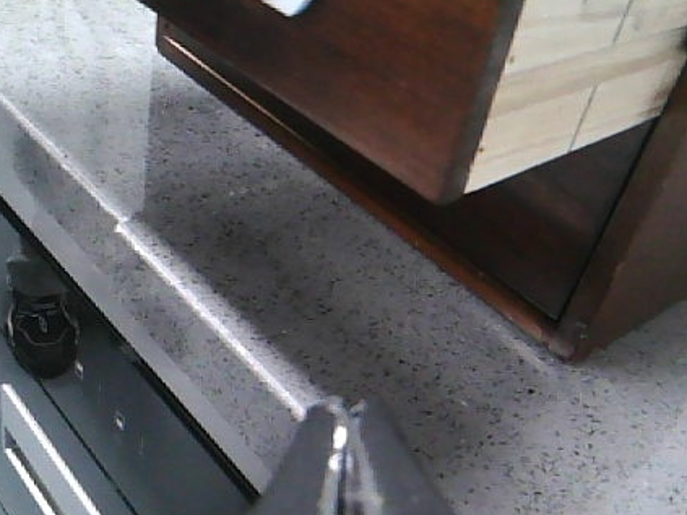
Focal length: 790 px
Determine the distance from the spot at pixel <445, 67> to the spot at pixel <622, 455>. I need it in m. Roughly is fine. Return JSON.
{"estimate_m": 0.19}
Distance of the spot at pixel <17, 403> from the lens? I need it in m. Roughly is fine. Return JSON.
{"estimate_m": 0.56}
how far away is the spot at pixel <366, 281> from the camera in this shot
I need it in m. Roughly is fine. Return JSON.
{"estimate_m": 0.37}
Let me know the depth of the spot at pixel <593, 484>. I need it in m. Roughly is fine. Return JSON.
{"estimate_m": 0.29}
